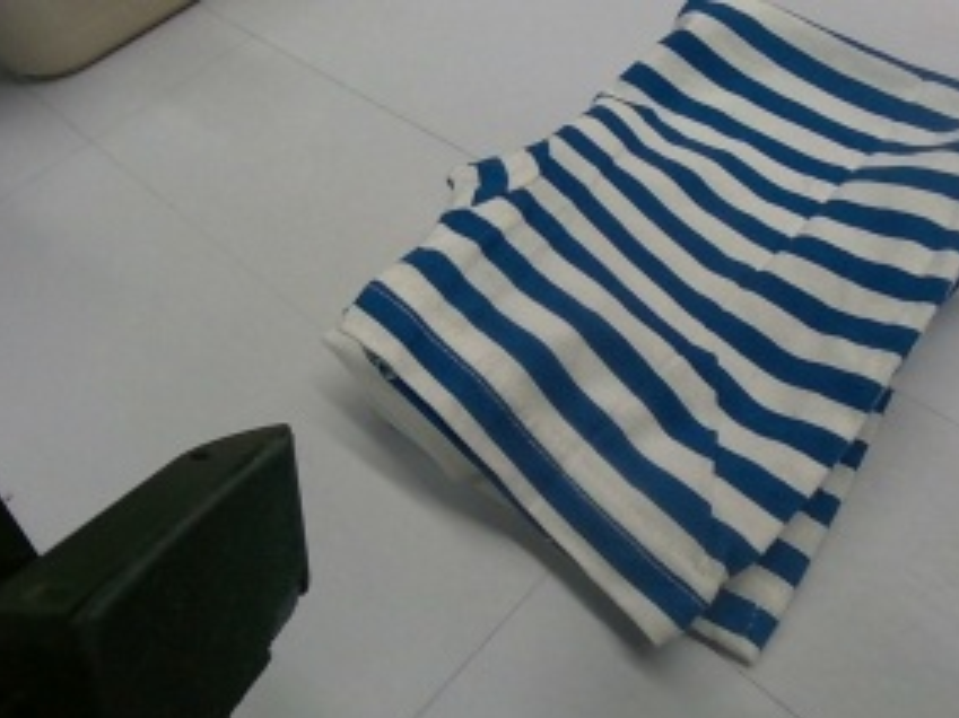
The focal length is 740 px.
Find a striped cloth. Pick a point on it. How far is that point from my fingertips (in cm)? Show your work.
Where the fingertips would meet: at (650, 448), depth ≈ 11.2 cm
Striped cloth: at (635, 336), depth ≈ 20.2 cm
Forward = object depth - fingertip depth = 20.2 - 11.2 = 9.0 cm
Right of the fingertips ≈ 0.3 cm
Down from the fingertips ≈ -2.5 cm
Distance = √(forward² + right² + down²) = √(9.0² + 0.3² + (-2.5)²) = 9.3 cm
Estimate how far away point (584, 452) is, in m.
0.191
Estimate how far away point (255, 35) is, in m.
0.360
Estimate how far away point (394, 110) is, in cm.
31.5
